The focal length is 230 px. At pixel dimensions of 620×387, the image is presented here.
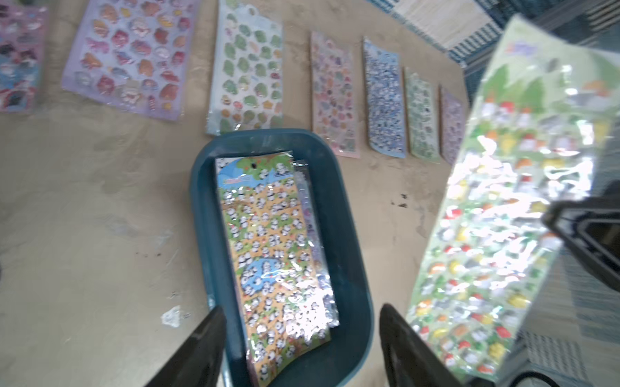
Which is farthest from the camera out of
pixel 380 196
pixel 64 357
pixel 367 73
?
pixel 367 73

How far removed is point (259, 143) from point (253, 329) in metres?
0.18

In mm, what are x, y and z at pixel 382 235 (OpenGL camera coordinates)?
(119, -63, -390)

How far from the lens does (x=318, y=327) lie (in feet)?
0.92

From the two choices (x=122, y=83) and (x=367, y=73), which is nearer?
(x=122, y=83)

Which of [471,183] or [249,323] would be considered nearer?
[471,183]

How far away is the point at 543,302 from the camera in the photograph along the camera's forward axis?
57.3cm

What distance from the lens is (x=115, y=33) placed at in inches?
8.75

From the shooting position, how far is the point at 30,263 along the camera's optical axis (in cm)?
17.6

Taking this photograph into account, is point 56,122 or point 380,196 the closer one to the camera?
point 56,122

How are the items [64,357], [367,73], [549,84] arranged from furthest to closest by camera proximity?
[367,73]
[64,357]
[549,84]

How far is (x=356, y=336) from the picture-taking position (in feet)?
0.89

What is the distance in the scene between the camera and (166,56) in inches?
9.71

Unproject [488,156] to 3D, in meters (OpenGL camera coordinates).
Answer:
(0.110, 0.021, -0.144)

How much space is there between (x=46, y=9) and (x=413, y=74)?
0.58 m

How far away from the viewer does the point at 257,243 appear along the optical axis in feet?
0.86

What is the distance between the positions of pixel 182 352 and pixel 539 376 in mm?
846

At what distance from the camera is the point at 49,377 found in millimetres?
174

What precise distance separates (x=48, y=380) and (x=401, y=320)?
0.848ft

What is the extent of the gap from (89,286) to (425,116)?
59.7 cm

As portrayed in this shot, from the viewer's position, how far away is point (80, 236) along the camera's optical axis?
19.3cm

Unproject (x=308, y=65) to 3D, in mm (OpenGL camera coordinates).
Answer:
(-3, 192, -361)

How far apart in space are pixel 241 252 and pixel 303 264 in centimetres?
7.6
